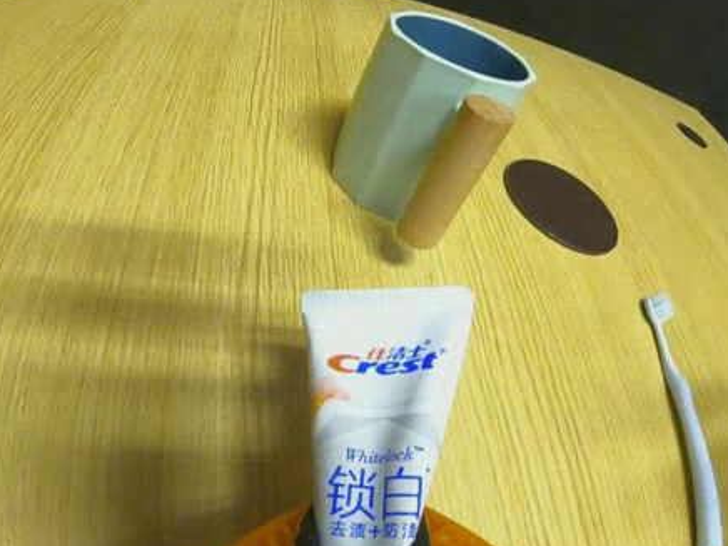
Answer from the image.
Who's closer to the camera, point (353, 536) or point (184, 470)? point (353, 536)
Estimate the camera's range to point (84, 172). approximately 0.222 m
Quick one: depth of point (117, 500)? approximately 0.140 m
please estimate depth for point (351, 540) approximately 0.121 m
